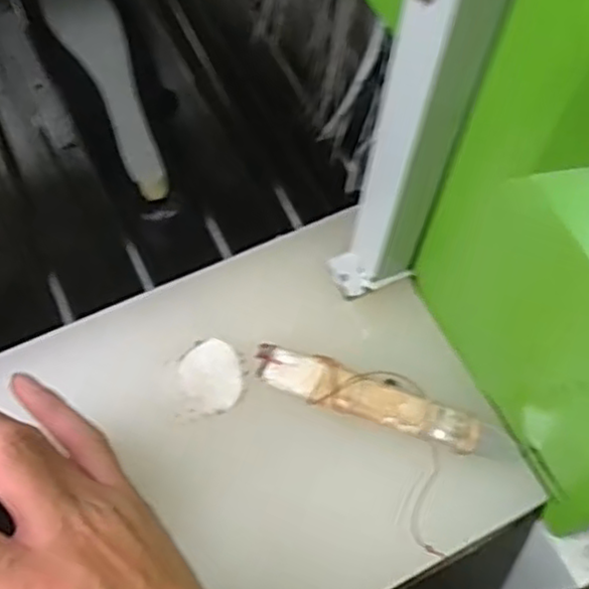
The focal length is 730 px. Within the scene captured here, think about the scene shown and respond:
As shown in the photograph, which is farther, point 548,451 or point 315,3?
point 315,3

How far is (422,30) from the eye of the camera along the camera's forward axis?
1.041ft

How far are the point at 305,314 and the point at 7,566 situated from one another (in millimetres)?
263

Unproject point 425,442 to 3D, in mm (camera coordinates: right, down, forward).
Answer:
(81, 92, 445)

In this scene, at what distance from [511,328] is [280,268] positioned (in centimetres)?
16.1

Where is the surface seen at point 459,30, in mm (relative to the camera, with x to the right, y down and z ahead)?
(67, -107, 302)

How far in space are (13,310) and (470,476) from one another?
41.7cm

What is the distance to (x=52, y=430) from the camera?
13.52 inches

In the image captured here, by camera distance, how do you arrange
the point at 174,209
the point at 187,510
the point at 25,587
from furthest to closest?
the point at 174,209 > the point at 187,510 > the point at 25,587

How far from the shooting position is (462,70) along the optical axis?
0.328 metres

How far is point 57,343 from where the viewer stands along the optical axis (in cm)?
46.0

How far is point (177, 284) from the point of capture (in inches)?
19.55

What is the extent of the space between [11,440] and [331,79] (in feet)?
1.138

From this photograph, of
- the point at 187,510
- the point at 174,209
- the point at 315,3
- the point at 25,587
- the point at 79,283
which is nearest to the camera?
the point at 25,587

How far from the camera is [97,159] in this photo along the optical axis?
0.595 m

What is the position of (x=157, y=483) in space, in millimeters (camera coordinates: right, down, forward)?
(-82, 113, 429)

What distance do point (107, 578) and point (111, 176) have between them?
36.7cm

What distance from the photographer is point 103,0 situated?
0.583 meters

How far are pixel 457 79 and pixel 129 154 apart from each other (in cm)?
30.1

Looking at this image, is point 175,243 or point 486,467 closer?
point 486,467

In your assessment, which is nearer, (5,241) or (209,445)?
(209,445)

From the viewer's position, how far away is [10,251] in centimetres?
62.2

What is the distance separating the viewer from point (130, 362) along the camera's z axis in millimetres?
454
